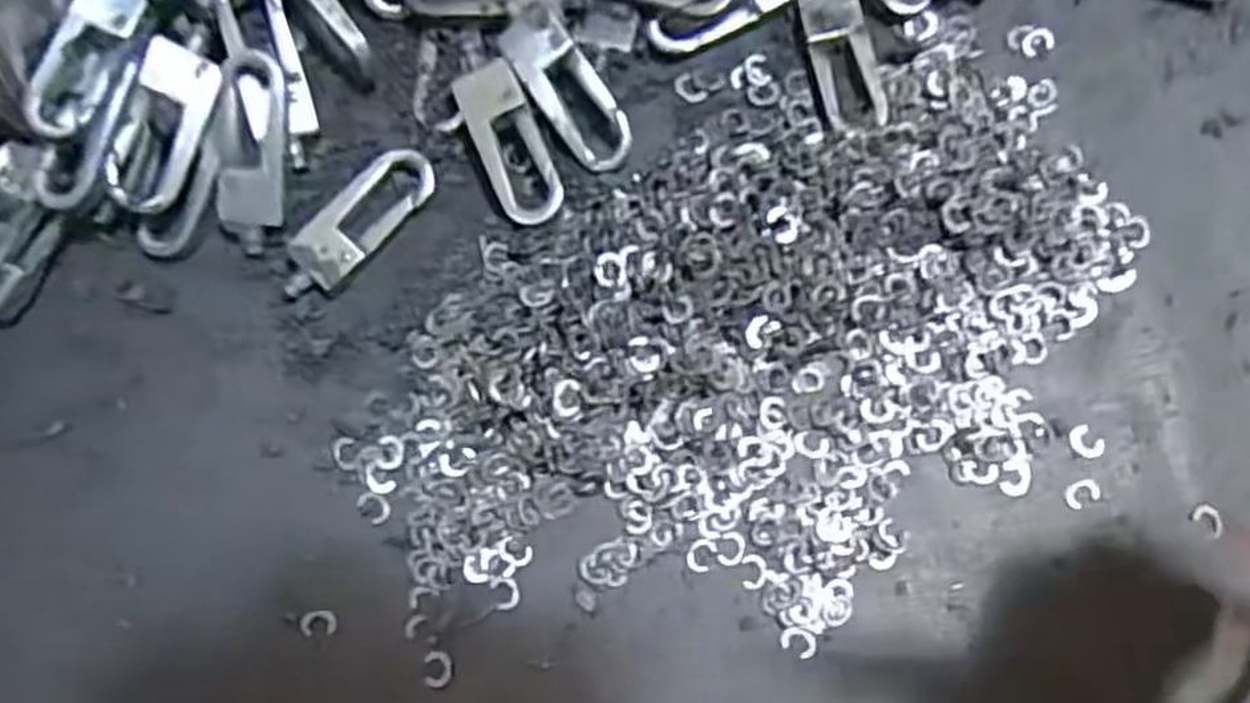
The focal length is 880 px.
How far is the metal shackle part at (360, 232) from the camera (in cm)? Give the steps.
Opposite edges: (286, 295), (428, 159)
True size ≈ 4.6 cm
Size in pixels = √((428 − 286)² + (295 − 159)²) = 197 px
Distance = focal length × true size ÷ size in pixels = 880 × 4.6 ÷ 197 = 20.5 cm
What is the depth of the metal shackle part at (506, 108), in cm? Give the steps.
Opposite edges: (475, 69), (543, 225)
True size ≈ 4.0 cm
Size in pixels = √((543 − 475)² + (225 − 69)²) = 170 px
Distance = focal length × true size ÷ size in pixels = 880 × 4.0 ÷ 170 = 20.7 cm
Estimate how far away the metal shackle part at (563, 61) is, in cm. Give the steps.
Opposite edges: (515, 14), (619, 168)
True size ≈ 4.4 cm
Size in pixels = √((619 − 515)² + (168 − 14)²) = 186 px
Distance = focal length × true size ÷ size in pixels = 880 × 4.4 ÷ 186 = 20.8 cm
